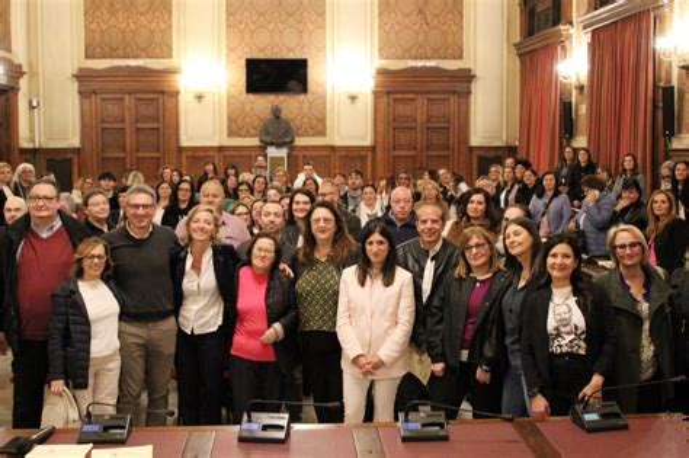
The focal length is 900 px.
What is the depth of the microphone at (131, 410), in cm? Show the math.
Edges: (85, 411), (175, 415)
Physical size parallel to the image plane: about 33.3 cm
Apparent size = sqrt((175 - 85)^2 + (415 - 411)^2) = 90 px
Distance = focal length * physical size / apparent size = 900 * 33.3 / 90 = 333.0 cm
